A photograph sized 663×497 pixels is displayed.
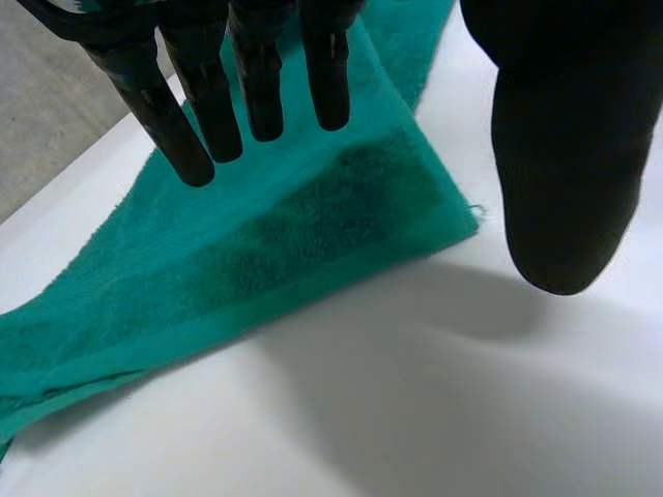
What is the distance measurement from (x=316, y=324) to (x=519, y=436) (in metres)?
0.10

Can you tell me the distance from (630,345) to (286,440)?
0.465 ft

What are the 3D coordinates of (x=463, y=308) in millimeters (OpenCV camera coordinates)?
(60, 26, 185)

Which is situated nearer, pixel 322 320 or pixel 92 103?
pixel 322 320

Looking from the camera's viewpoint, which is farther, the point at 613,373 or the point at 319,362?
the point at 319,362

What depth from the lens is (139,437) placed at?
204 mm

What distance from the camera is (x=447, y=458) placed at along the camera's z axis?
148mm

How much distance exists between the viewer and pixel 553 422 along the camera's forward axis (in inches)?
5.65

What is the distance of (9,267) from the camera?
477 mm

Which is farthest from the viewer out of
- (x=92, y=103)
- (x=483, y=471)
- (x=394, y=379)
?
(x=92, y=103)

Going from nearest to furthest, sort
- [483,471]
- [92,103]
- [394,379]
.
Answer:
[483,471] → [394,379] → [92,103]

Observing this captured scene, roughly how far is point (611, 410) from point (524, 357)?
32mm

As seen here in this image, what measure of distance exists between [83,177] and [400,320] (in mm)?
551

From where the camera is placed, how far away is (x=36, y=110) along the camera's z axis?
23.02 inches

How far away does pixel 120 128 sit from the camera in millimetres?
634

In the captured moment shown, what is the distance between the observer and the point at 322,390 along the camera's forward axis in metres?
0.18

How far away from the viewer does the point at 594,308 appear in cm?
16.4

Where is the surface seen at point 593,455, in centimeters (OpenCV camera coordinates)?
(8.7, 6.8, 13.4)

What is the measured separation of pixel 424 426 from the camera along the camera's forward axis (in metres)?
0.16

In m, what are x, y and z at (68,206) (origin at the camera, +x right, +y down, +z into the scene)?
(-0.344, -0.059, 0.526)

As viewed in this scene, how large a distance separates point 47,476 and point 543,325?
25.1 centimetres

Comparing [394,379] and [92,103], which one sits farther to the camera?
[92,103]

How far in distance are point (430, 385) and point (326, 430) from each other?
48mm
